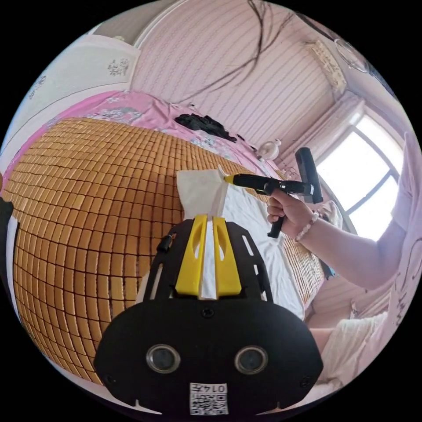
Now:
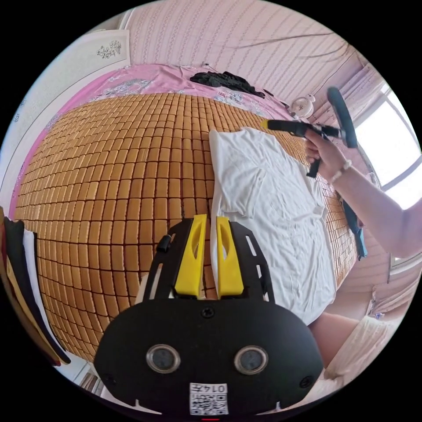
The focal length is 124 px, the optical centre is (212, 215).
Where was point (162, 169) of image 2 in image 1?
[139, 197]
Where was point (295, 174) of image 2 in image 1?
[253, 209]
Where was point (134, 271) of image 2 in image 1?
[105, 275]
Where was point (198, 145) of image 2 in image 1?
[170, 181]
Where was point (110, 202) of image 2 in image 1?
[92, 215]
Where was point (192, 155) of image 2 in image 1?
[164, 188]
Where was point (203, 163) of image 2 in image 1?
[172, 196]
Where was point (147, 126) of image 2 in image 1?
[132, 158]
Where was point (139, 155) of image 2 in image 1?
[121, 181]
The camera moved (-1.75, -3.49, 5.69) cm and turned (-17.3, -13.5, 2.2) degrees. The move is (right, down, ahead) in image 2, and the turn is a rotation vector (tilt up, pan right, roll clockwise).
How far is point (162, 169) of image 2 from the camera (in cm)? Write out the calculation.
In image 1: (139, 197)
Lens distortion: too large to triangulate
Estimated depth: about 24.5 cm
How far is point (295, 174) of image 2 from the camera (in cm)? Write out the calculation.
In image 1: (253, 209)
Lens distortion: too large to triangulate
Estimated depth: about 40.7 cm
